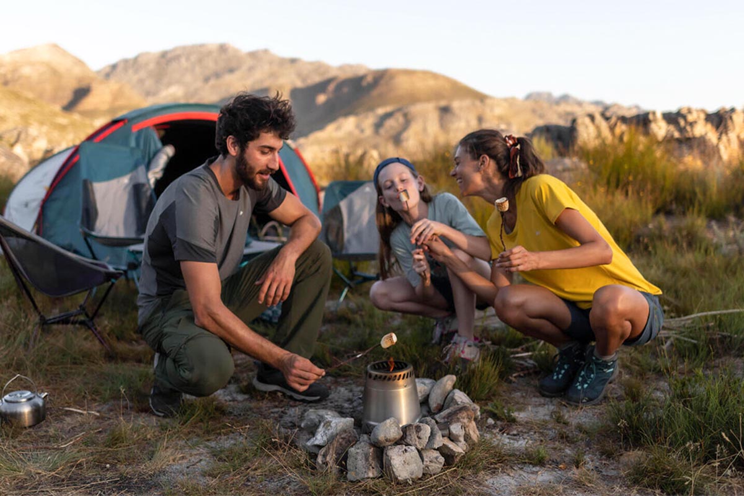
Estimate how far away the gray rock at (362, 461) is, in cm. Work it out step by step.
Opposite edges: (364, 434), (364, 480)
Physical size ≈ 16.5 cm
Size in the image = 480 − 434 = 46 px
Focal length ≈ 620 px
Depth = focal length × physical size / size in the image = 620 × 16.5 / 46 = 222.4 cm
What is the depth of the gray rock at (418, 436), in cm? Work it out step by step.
Opposite edges: (402, 436), (430, 436)
Physical size ≈ 10.0 cm
Size in the image = 430 − 402 = 28 px
Depth = focal length × physical size / size in the image = 620 × 10.0 / 28 = 221.4 cm
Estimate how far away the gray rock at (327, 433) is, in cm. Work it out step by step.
Opposite edges: (306, 445), (351, 418)
Physical size ≈ 20.1 cm
Size in the image = √((351 − 306)² + (445 − 418)²) = 52 px
Depth = focal length × physical size / size in the image = 620 × 20.1 / 52 = 239.7 cm
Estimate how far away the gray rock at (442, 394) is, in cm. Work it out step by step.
Opposite edges: (451, 374), (431, 412)
Physical size ≈ 18.9 cm
Size in the image = √((451 − 431)² + (412 − 374)²) = 43 px
Depth = focal length × physical size / size in the image = 620 × 18.9 / 43 = 272.5 cm
